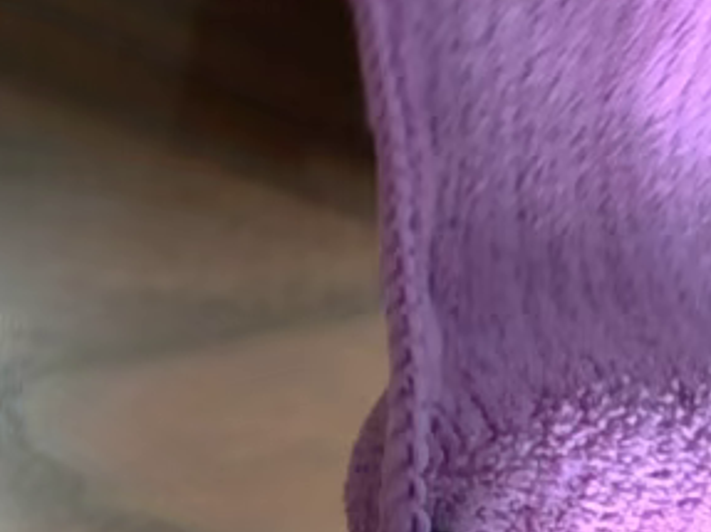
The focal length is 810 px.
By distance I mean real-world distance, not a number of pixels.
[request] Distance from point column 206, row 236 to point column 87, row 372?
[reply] 2.8 cm
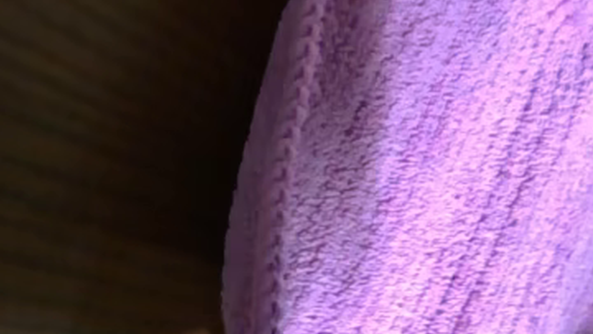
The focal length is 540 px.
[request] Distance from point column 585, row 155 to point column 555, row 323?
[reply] 7.0 cm
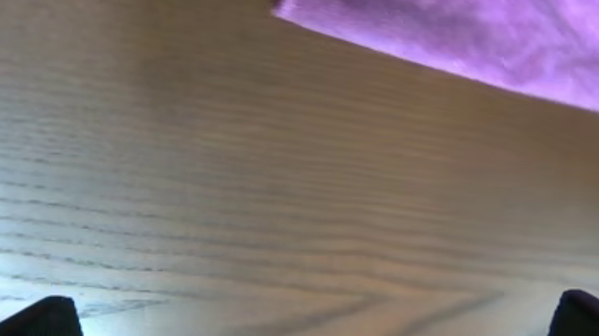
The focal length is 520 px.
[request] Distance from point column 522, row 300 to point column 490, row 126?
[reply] 11.5 cm
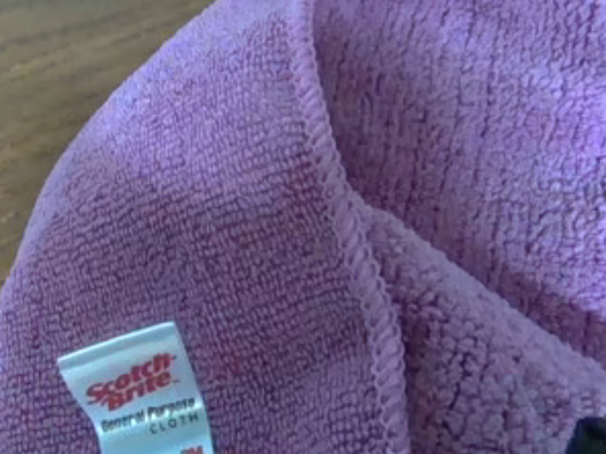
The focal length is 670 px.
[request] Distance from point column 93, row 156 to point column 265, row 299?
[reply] 4.9 cm
